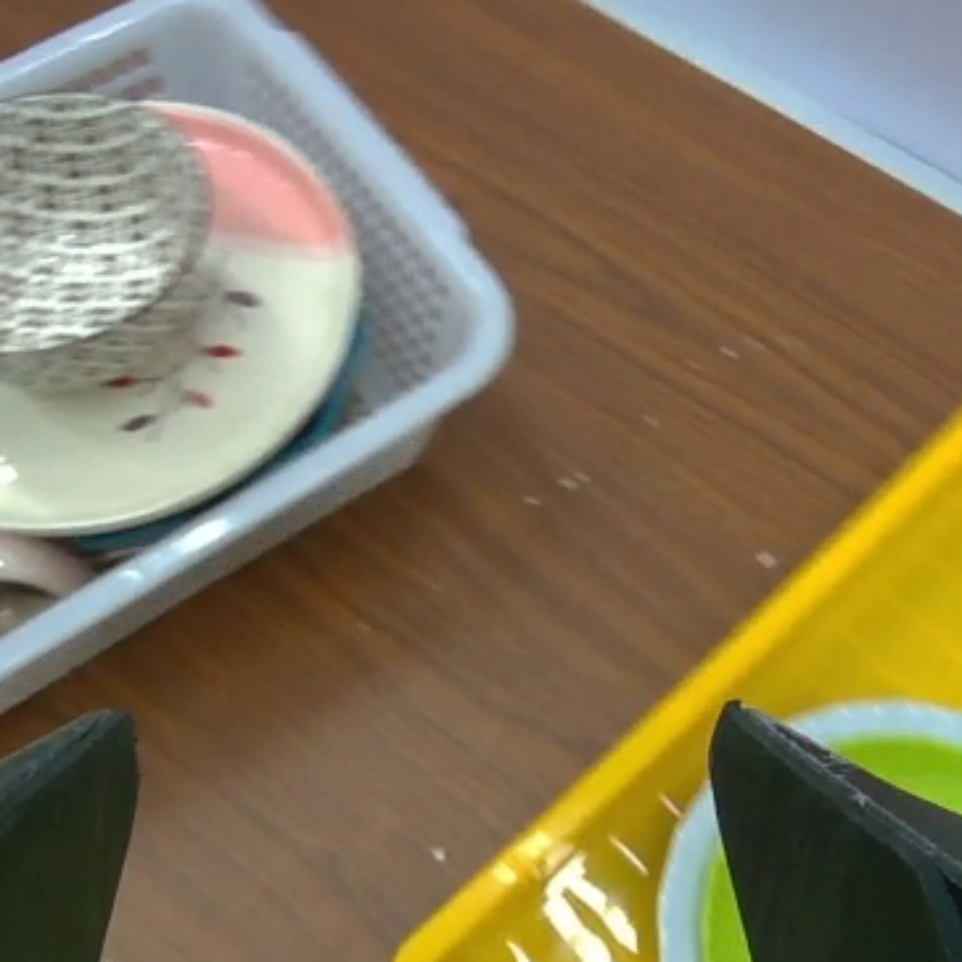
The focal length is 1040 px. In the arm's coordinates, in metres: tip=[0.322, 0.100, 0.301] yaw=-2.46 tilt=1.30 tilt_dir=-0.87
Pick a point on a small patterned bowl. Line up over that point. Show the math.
Small patterned bowl: at (35, 233)
Going straight down, the gripper lands at: (467, 928)
Error right in the image ≈ -0.141 m
Error up in the image ≈ 0.212 m
Image right, in the arm's axes = (cos(yaw), sin(yaw)) = (cos(-2.46), sin(-2.46)) = (-0.777, -0.630)
Image up, in the arm's axes = (-sin(yaw), cos(yaw)) = (0.630, -0.777)
Move = error right × image right + error up × image up = -0.141 × (-0.777, -0.630) + 0.212 × (0.630, -0.777) = (0.243, -0.076) m
New position = tip + move = (0.322, 0.100) + (0.243, -0.076) = (0.565, 0.024) m
Length of the move = √(0.243² + (-0.076)²) = 0.255 m
Lined up before moving (within 0.02 m)? 0.255 ≥ 0.02, so no
